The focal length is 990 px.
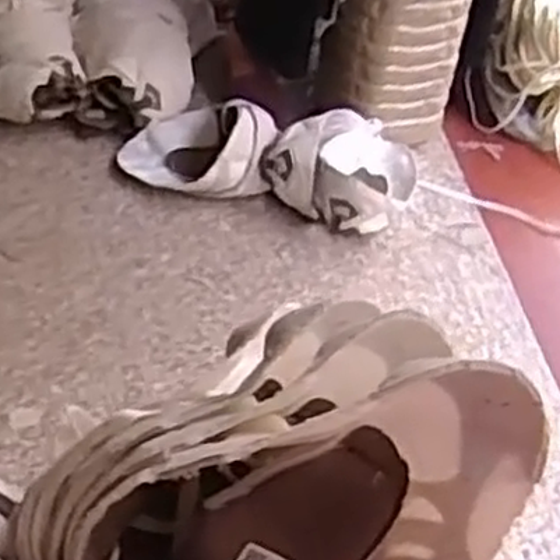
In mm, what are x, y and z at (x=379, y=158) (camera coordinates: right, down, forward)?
(146, -178, 1485)

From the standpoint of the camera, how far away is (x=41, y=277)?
1253mm

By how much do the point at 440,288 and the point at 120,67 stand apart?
22.09 inches

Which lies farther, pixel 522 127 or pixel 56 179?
pixel 522 127

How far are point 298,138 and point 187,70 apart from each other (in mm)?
302

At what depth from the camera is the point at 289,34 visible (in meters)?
1.535

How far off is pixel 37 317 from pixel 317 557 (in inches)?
32.69

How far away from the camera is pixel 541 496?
108.2 centimetres

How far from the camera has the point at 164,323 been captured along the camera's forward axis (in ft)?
3.977

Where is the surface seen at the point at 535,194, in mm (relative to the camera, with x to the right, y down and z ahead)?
(405, -134, 1589)

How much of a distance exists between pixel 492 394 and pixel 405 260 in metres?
0.978

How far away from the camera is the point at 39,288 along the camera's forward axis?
123.9 centimetres

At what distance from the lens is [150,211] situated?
1.386 metres

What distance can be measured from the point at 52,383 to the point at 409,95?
70.2 cm

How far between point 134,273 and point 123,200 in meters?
0.161

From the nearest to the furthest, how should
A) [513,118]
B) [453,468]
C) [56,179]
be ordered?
[453,468] < [56,179] < [513,118]

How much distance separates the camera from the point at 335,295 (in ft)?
4.288

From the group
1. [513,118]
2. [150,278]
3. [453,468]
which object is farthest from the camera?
[513,118]

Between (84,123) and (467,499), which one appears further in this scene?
(84,123)

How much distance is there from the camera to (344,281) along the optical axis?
1.323 m

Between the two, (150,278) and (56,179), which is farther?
(56,179)

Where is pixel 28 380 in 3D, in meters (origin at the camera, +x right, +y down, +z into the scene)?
(-0.285, 0.114, 1.122)

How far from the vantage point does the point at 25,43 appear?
4.916 ft
